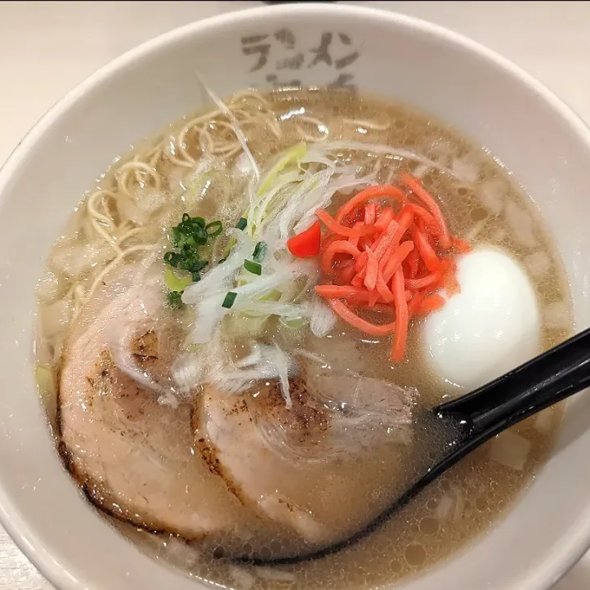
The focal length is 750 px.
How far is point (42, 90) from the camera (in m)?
0.307
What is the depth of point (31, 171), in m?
0.228
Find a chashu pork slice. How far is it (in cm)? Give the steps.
Pixel: (134, 421)
Endpoints: (92, 298), (183, 536)
Size in the image = sqrt((183 - 92)^2 + (536 - 298)^2) = 255 px
True size ≈ 7.8 cm
Distance from the camera = focal length * true size / size in the image = 750 * 7.8 / 255 = 22.9 cm
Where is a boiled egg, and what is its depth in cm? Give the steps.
Pixel: (483, 322)
Endpoints: (453, 384), (512, 260)
Size in the image = sqrt((512 - 453)^2 + (384 - 260)^2) = 137 px
True size ≈ 4.4 cm
Distance from the camera = focal length * true size / size in the image = 750 * 4.4 / 137 = 24.1 cm
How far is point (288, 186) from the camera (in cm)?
25.7
